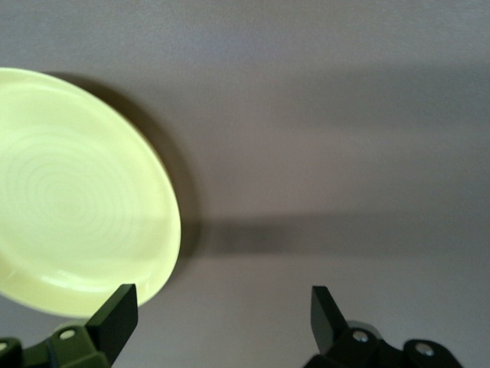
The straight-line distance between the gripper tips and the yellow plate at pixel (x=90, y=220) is 5 inches.
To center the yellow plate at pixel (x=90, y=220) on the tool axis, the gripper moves 4 inches left and 1 inch up.
